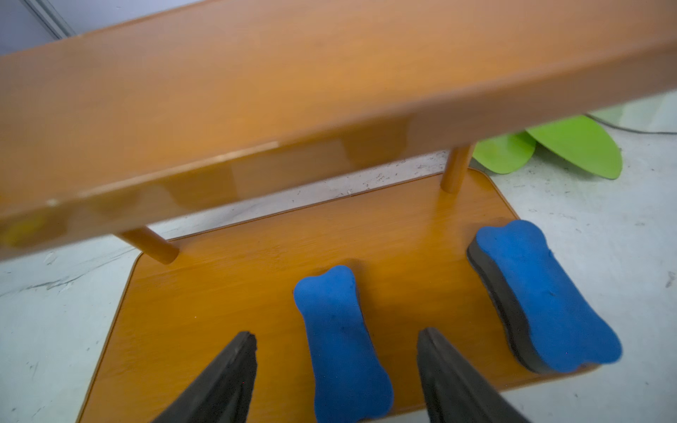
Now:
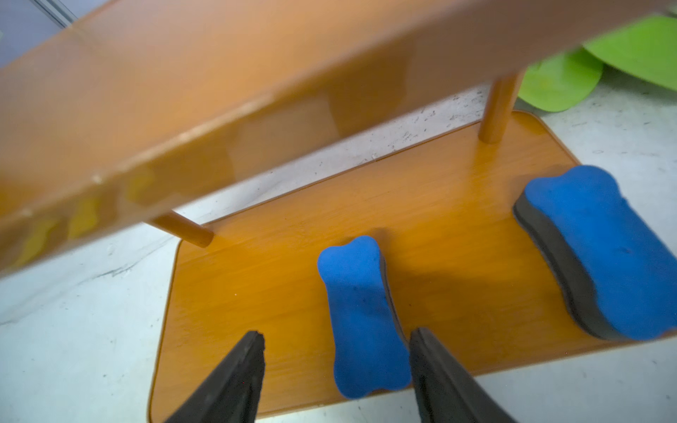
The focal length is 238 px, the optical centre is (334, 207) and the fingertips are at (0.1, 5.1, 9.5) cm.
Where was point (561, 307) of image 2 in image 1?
[503, 343]
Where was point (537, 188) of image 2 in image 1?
[486, 235]
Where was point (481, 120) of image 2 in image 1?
[443, 172]
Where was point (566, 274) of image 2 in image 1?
[507, 312]
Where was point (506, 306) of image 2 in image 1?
[458, 339]
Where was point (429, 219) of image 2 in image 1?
[396, 254]
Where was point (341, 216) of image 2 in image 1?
[315, 244]
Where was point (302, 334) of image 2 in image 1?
[265, 362]
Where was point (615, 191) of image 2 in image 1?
[544, 244]
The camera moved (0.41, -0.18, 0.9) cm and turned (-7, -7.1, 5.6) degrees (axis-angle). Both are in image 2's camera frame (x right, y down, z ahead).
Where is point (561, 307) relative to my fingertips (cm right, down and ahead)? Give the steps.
Match in image 1: (503, 343)
Lens distortion: small
With the camera's turn undone = (503, 343) rotated by (7, 7.1, -5.6) degrees = (552, 300)
Disparity in x = 552 - 561 = -9 px, too small to triangulate
Estimated depth ~ 11.5 cm
Right of the camera ~ 11.0 cm
Down from the camera ~ 4.6 cm
From the fingertips = (right, down, depth) - fingertips = (11.0, 4.6, 11.5) - (0.1, 5.1, 9.5) = (10.9, -0.5, 2.0) cm
Would the fingertips close on that exact spot? no
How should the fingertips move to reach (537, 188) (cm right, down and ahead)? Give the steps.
Match in image 1: (486, 235)
Lens distortion: small
With the camera's turn undone = (486, 235) rotated by (7, 7.1, -5.6) degrees = (532, 189)
Disparity in x = 532 - 537 = -5 px, too small to triangulate
Estimated depth ~ 12.1 cm
Right of the camera = (x - centre x) * depth / focal length = (537 - 334) * 12.1 / 238 = 10.3 cm
Down from the camera = (y - centre y) * depth / focal length = (188 - 207) * 12.1 / 238 = -1.0 cm
From the fingertips = (right, down, depth) - fingertips = (10.3, -1.0, 12.1) - (0.1, 5.1, 9.5) = (10.2, -6.1, 2.6) cm
Would the fingertips close on that exact spot? no
